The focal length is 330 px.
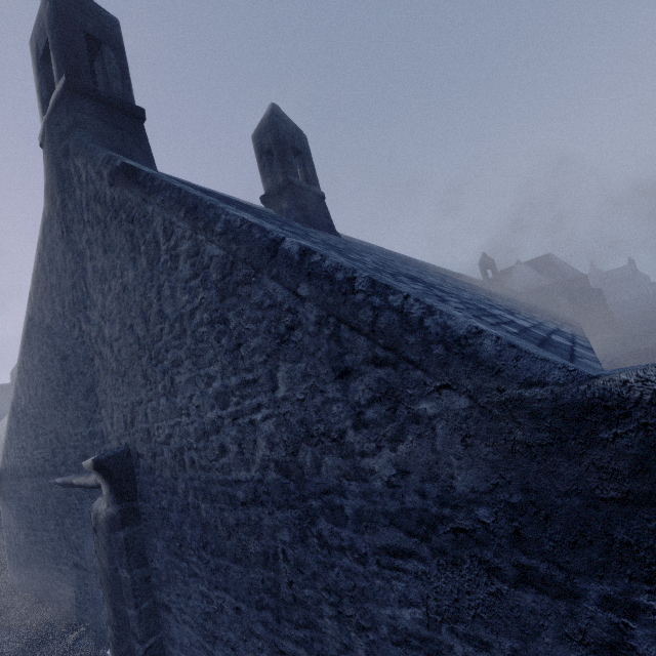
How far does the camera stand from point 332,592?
7.31 ft

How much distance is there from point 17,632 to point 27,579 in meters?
2.42

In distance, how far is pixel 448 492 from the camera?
1.66m

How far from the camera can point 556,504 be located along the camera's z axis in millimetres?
1363

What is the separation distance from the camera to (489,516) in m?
1.54

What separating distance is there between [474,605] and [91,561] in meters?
6.93

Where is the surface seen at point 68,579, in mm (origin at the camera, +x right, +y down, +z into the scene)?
(-5041, 4882, 6363)

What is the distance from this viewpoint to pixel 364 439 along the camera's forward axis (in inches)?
77.6

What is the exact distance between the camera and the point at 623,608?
49.1 inches

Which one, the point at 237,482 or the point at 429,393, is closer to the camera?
the point at 429,393

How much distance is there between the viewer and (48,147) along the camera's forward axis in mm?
6230

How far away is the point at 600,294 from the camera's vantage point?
4219 cm

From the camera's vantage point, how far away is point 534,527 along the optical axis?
1.42m

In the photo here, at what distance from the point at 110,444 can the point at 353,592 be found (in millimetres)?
4597

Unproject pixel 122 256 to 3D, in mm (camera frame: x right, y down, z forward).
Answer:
(-2690, -932, 4293)

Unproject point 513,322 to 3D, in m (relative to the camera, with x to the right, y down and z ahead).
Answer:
(2.98, -0.09, 5.29)

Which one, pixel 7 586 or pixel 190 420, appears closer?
pixel 190 420

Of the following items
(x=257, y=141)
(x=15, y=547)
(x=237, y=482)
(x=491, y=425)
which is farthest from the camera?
(x=257, y=141)

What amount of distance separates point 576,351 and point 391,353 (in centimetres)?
427

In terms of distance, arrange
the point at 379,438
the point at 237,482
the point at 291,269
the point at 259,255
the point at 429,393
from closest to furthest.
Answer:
the point at 429,393
the point at 379,438
the point at 291,269
the point at 259,255
the point at 237,482

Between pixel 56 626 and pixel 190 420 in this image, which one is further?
pixel 56 626

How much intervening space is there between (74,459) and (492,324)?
7431 mm

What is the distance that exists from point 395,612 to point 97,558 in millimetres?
5116
